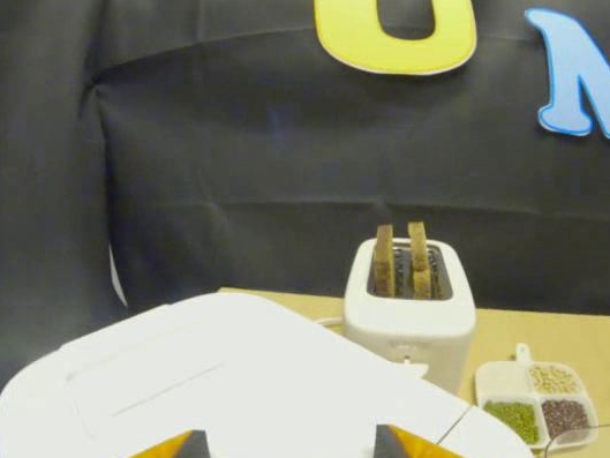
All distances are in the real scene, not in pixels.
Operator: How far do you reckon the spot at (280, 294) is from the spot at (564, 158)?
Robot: about 715 mm
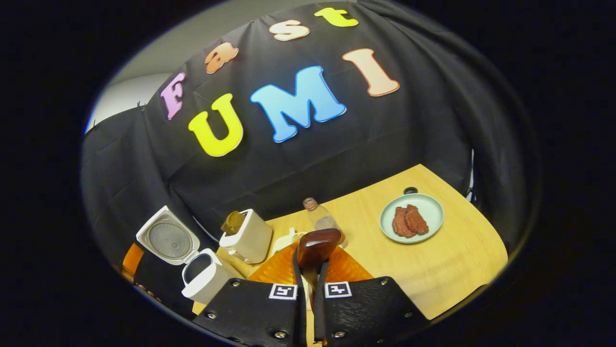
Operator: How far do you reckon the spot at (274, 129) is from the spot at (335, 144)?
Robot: about 300 mm
